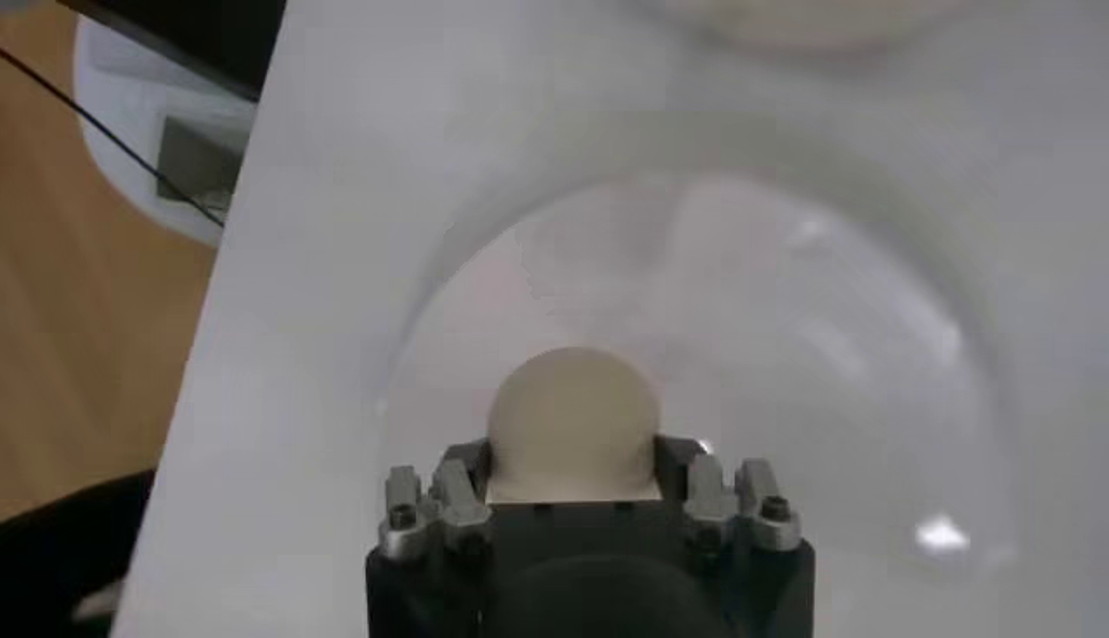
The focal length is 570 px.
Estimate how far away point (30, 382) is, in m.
1.09
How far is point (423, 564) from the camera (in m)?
0.14
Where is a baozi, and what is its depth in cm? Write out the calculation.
Position in the image: (572, 418)
Endpoints: (487, 425), (659, 425)
Span in the image = 659 - 487 = 172 px
Real span ~ 7.0 cm
Depth = focal length * real span / span in the image = 570 * 7.0 / 172 = 23.2 cm
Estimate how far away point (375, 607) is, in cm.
13.6
